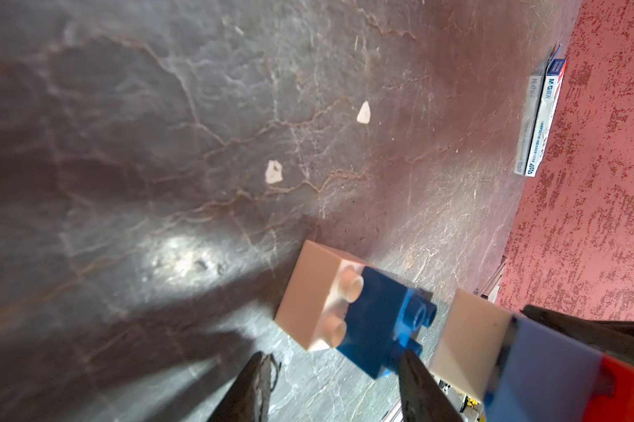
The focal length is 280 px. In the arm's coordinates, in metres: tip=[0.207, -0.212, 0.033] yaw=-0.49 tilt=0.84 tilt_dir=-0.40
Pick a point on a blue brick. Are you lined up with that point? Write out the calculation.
Blue brick: pixel (389, 313)
Spot straight below the gripper: (317, 351)
Offset right in the picture ≈ 0.021 m
Offset up in the picture ≈ 0.012 m
Picture right, in the arm's axes = (cos(yaw), sin(yaw)) = (cos(-0.49), sin(-0.49)) = (0.882, -0.471)
Picture up, in the arm's axes = (-sin(yaw), cos(yaw)) = (0.471, 0.882)
Move = offset right * picture right + offset up * picture up = 0.021 * (0.882, -0.471) + 0.012 * (0.471, 0.882) = (0.024, 0.001) m
Goal = tip + move = (0.207, -0.212) + (0.024, 0.001) = (0.231, -0.211) m
Length of the move = sqrt(0.024^2 + 0.001^2) = 0.024 m
Lined up (within 0.02 m)? 0.024 >= 0.02, so no
